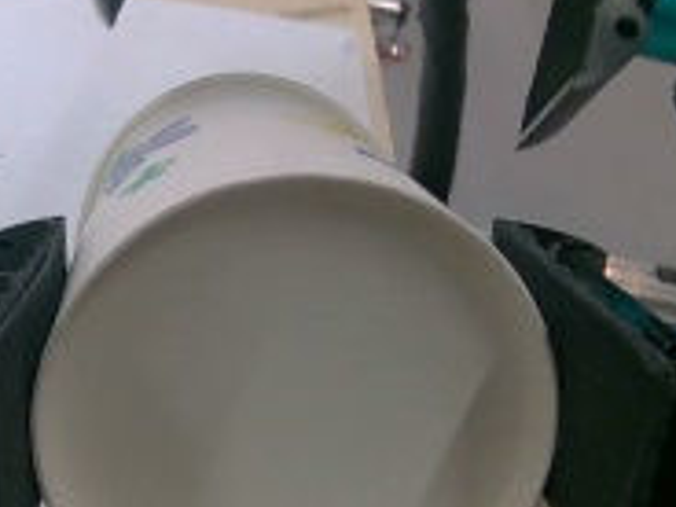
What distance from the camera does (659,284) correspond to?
55.77 inches

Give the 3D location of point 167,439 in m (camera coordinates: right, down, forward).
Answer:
(-0.017, 0.019, 0.079)

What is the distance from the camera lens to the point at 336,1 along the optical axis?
1.726 ft

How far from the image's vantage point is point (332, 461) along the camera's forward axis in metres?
0.083

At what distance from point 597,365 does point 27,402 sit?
2.31 inches

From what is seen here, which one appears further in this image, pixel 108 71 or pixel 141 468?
pixel 108 71

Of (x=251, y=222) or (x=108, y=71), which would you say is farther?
(x=108, y=71)

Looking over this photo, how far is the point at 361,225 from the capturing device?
0.079 metres

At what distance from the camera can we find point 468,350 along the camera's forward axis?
84mm

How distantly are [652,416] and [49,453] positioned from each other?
58mm

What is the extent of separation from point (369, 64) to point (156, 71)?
0.406 ft

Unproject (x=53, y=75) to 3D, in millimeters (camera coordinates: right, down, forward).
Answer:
(-142, -89, 383)

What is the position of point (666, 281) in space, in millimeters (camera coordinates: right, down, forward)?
(535, 47, 1427)

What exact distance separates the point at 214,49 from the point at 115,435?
38.3cm

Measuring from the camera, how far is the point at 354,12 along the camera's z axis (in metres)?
0.517

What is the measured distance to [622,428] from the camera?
82mm

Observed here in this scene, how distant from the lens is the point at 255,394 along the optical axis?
0.080 metres

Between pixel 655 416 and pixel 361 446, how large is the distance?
0.027m

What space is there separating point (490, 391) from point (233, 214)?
3.2 cm

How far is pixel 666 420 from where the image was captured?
0.255ft
